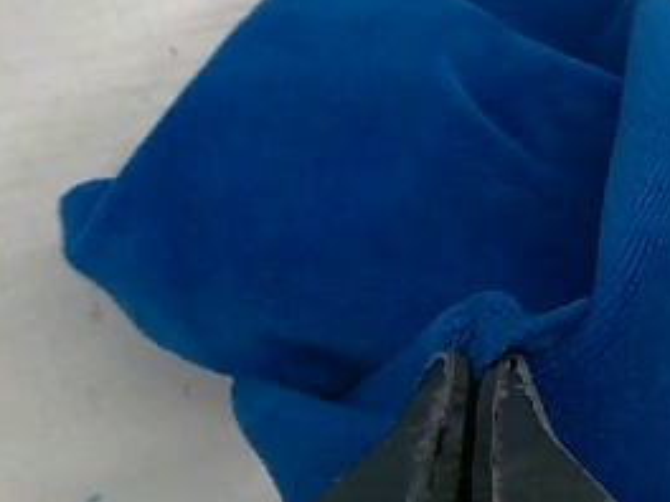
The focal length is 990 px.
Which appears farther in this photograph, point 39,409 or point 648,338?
point 39,409

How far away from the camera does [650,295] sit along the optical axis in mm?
166

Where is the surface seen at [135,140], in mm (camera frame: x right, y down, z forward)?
(-53, -31, 289)

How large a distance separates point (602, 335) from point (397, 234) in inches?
2.82

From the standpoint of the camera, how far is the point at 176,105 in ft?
0.791

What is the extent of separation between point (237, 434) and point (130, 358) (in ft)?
0.117

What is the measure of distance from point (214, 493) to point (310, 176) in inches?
4.16

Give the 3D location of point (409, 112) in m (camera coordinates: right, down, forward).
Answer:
(0.018, -0.032, 0.231)

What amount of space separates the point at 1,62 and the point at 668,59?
17.8cm

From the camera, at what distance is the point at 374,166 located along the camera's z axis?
0.747 feet

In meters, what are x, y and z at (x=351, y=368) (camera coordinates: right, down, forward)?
(0.004, 0.025, 0.214)

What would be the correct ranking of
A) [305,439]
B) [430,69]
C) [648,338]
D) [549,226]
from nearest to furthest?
[648,338] → [305,439] → [549,226] → [430,69]

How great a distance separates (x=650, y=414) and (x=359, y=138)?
0.324 feet

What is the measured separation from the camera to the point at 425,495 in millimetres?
93

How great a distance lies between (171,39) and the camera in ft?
0.955

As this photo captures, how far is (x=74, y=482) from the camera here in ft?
0.929

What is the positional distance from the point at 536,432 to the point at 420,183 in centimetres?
12.1

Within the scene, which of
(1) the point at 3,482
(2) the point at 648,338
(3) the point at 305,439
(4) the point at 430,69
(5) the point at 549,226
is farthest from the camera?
(1) the point at 3,482

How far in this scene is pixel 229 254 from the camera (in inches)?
8.96

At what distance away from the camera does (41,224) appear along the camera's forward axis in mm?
285

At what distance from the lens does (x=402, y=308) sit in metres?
0.214

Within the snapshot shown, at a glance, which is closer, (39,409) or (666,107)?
(666,107)

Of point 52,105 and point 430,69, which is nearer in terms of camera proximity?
point 430,69
